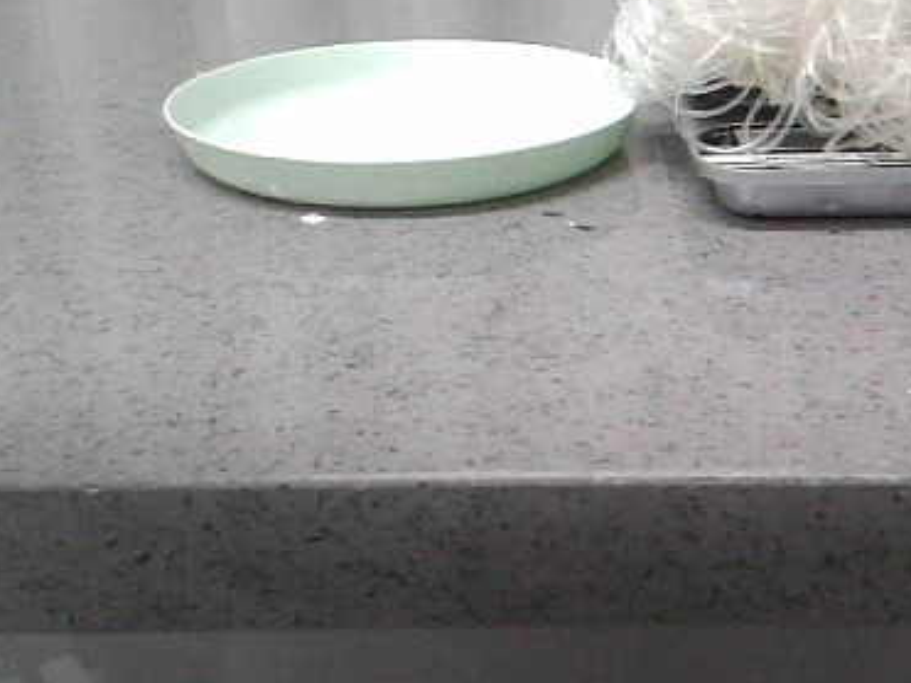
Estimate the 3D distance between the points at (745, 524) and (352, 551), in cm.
8.6
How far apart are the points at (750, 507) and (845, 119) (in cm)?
15.8
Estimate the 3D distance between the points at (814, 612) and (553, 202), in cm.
19.9
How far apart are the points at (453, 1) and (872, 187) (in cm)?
53.7
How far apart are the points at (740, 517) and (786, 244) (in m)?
0.15
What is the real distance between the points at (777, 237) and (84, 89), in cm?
66.3
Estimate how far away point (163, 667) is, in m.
0.30
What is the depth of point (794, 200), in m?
0.39
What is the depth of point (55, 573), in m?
0.27
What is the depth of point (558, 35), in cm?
89.1
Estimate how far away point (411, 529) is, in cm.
26.3
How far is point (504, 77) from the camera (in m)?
0.55
